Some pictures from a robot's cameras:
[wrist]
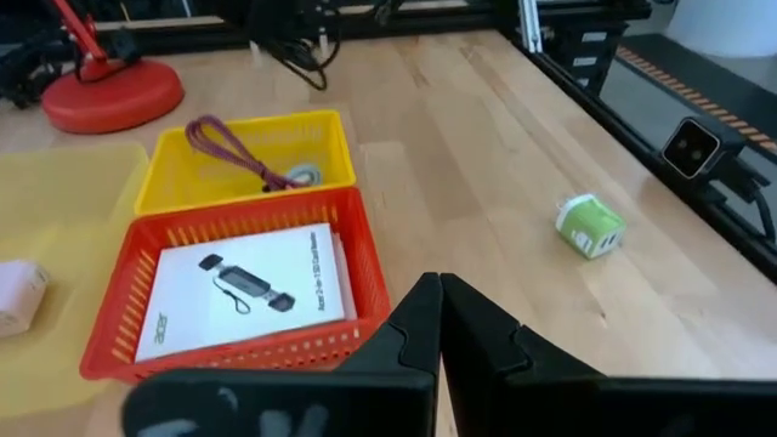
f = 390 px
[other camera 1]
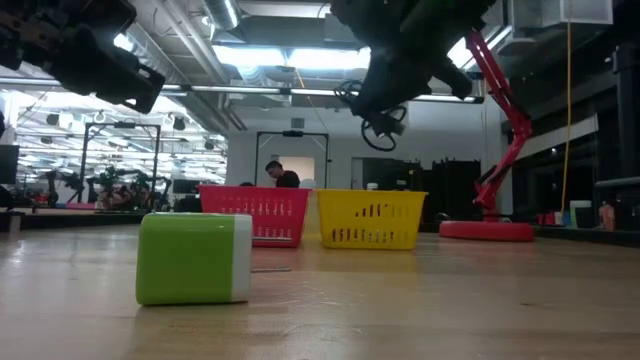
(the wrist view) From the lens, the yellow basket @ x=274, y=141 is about 36.2 cm away.
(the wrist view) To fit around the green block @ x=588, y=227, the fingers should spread 5.1 cm.
